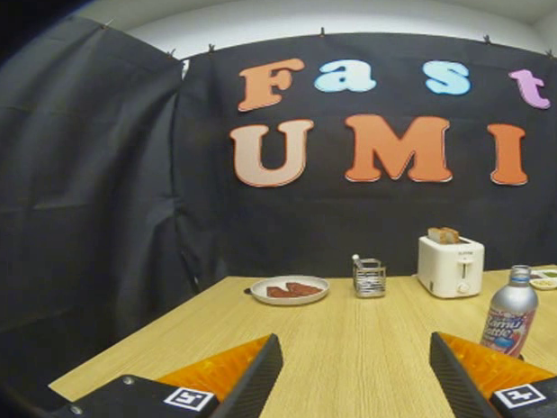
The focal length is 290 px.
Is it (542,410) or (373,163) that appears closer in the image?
(542,410)

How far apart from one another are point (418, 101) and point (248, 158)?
0.601 meters

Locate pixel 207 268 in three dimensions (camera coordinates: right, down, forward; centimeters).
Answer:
(-26.3, 23.4, 102.7)

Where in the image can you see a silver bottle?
(511, 313)

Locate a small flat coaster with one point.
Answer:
[555, 279]

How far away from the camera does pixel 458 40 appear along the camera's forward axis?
77.3 centimetres

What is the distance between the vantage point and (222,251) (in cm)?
102.8

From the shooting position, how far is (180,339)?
51.5 centimetres

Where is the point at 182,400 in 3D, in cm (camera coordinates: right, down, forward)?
(-3.5, 6.6, 7.0)

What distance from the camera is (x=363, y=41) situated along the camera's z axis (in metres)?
0.874

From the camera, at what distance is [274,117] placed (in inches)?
37.89

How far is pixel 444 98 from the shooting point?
0.796 metres

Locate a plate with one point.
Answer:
(291,301)

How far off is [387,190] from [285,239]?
36.9cm

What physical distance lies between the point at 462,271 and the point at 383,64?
802mm

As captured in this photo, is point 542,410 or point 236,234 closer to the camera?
point 542,410

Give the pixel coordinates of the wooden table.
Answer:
(349,369)

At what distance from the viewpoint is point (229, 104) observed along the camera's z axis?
101.5 cm

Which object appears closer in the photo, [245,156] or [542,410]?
[542,410]

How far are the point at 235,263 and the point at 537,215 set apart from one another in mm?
1071

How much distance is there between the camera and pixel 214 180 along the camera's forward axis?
1.032 metres

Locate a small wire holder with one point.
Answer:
[369,277]

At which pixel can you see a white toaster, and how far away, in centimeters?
(450, 264), 56.4 centimeters
